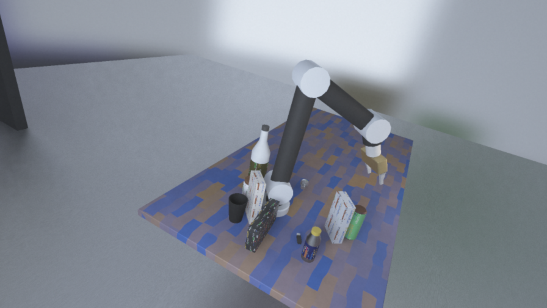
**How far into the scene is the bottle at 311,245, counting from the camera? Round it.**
0.9 meters

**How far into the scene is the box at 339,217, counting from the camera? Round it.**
1.0 meters

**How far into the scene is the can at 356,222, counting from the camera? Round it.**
1.0 meters

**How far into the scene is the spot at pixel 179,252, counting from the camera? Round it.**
1.7 meters

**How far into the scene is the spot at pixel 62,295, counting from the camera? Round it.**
1.4 meters

